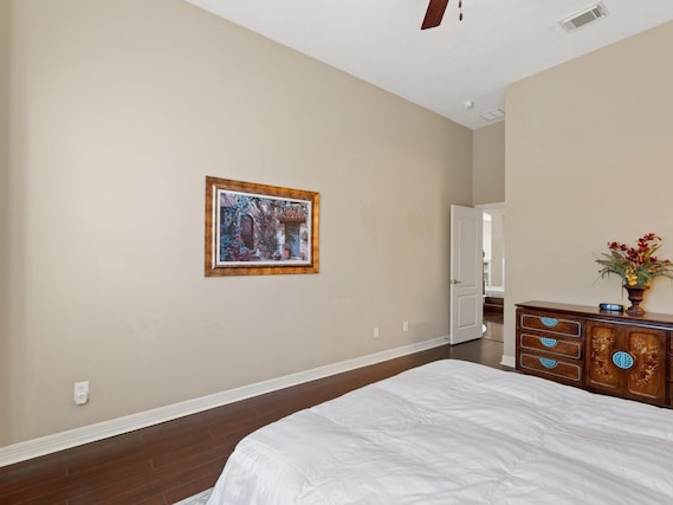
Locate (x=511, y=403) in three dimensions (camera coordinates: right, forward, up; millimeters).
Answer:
(781, 1590, -674)

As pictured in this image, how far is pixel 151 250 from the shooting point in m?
2.84

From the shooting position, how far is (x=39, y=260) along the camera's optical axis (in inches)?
94.8

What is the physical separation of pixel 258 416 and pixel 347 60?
11.8 feet

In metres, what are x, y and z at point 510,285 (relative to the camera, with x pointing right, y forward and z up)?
(2.06, 4.22, -0.39)

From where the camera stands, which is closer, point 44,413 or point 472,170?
point 44,413

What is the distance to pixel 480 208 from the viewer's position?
5.68m

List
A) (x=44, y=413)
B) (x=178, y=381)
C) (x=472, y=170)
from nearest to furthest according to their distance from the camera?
(x=44, y=413)
(x=178, y=381)
(x=472, y=170)

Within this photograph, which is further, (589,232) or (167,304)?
(589,232)

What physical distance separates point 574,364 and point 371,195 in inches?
105

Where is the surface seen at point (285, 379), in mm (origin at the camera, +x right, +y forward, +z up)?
(-506, 3604, -1263)

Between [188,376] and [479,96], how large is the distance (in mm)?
4562

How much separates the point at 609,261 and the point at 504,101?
2435 mm

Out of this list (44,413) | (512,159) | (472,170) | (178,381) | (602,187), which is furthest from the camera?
(472,170)

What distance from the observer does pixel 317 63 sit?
12.6 feet

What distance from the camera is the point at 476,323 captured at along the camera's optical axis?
18.4ft

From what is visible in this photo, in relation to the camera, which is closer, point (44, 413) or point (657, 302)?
point (44, 413)

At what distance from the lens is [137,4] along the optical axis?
2.78 metres

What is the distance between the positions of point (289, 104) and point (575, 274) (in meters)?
3.42

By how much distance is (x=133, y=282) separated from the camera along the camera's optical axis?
2.76m

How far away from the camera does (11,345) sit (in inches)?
91.6

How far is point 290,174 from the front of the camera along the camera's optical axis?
362 cm

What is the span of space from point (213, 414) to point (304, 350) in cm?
107
